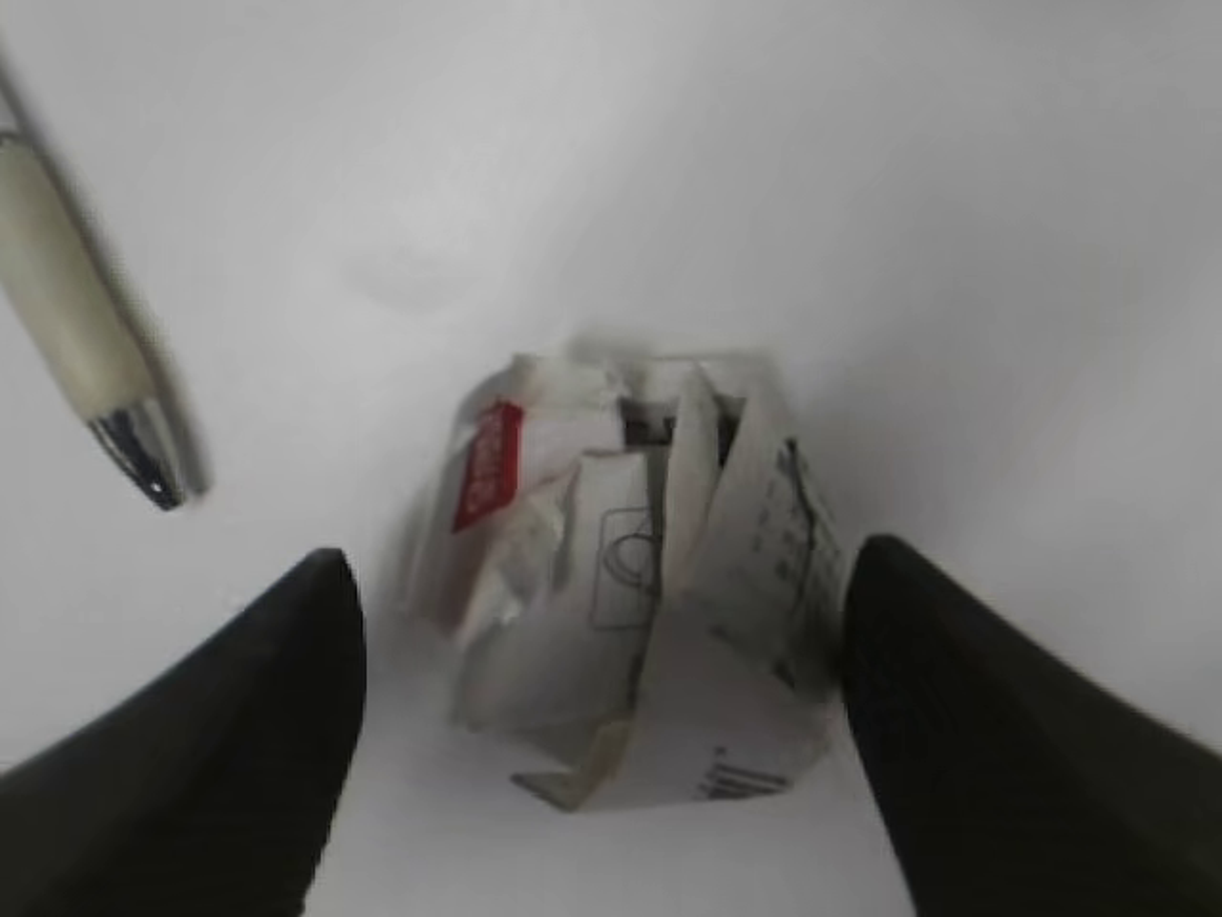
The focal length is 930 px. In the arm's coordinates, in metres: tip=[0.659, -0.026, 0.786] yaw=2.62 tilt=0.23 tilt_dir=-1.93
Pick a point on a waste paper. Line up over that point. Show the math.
Waste paper: pixel (640, 575)
Going straight down, the gripper lands at: (606, 620)
Error right in the image ≈ 0.004 m
Error up in the image ≈ 0.009 m
Image right, in the arm's axes = (cos(yaw), sin(yaw)) = (cos(2.62), sin(2.62)) = (-0.867, 0.498)
Image up, in the arm's axes = (-sin(yaw), cos(yaw)) = (-0.498, -0.867)
Move = error right · image right + error up · image up = 0.004 · (-0.867, 0.498) + 0.009 · (-0.498, -0.867) = (-0.008, -0.006) m
Target = tip + move = (0.659, -0.026) + (-0.008, -0.006) = (0.651, -0.032) m
Length of the move = √((-0.008)² + (-0.006)²) = 0.010 m
Lined up before moving (within 0.02 m)? 0.010 < 0.02, so yes
